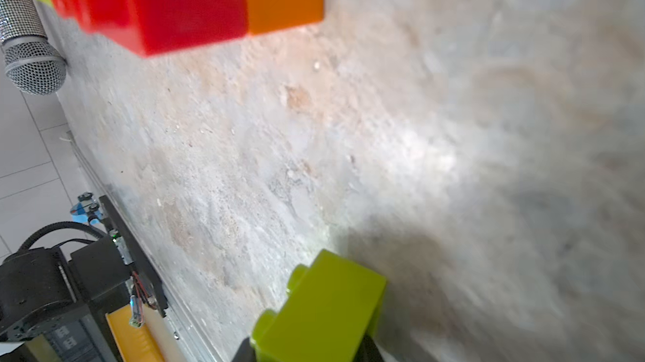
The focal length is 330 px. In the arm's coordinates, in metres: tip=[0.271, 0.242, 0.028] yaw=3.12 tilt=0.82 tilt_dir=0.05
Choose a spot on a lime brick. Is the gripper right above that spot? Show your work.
Lime brick: at (319, 334)
Going straight down, the gripper lands at: (347, 309)
Offset right in the picture ≈ 0.009 m (as if seen from straight overhead; perspective puts the point's pixel left of the landing spot)
Offset up in the picture ≈ 0.019 m (as if seen from straight overhead; perspective puts the point's pixel below the landing spot)
Picture right, in the arm's axes = (cos(yaw), sin(yaw)) = (cos(3.12), sin(3.12)) = (-1.000, 0.022)
Picture up, in the arm's axes = (-sin(yaw), cos(yaw)) = (-0.022, -1.000)
Move = offset right × picture right + offset up × picture up = 0.009 × (-1.000, 0.022) + 0.019 × (-0.022, -1.000) = (-0.009, -0.019) m
New position = tip + move = (0.271, 0.242) + (-0.009, -0.019) = (0.262, 0.223) m
Length of the move = √((-0.009)² + (-0.019)²) = 0.021 m
Lined up (within 0.02 m)? 0.021 ≥ 0.02, so no
